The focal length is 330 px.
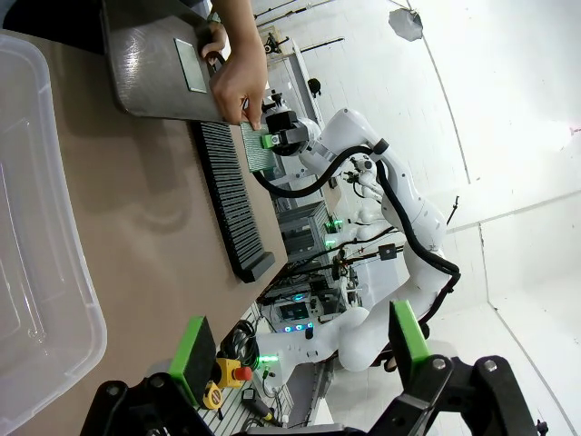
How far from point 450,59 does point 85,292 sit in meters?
4.473

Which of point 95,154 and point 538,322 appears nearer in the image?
point 95,154

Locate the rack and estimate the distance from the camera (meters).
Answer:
(231,209), 0.815 meters

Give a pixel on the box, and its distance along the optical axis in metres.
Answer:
[36, 263], 0.276 metres

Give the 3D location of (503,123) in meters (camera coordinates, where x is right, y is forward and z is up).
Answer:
(2.760, 3.517, 1.284)

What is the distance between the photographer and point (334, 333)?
0.980 metres

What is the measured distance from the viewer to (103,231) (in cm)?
42.4

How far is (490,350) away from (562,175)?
2582mm

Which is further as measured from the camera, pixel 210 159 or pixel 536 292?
pixel 536 292

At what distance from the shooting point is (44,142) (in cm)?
25.5

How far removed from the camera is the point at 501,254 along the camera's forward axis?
3924 millimetres

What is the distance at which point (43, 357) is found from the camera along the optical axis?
269mm

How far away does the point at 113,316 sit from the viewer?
40.2 cm

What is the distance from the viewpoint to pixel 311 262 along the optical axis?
107.83 inches

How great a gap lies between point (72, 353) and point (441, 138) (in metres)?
4.302

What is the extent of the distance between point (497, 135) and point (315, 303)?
124.12 inches

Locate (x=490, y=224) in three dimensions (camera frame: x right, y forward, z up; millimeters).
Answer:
(2694, 3877, -26)

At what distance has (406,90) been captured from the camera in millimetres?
3751

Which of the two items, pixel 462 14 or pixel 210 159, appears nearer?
pixel 210 159
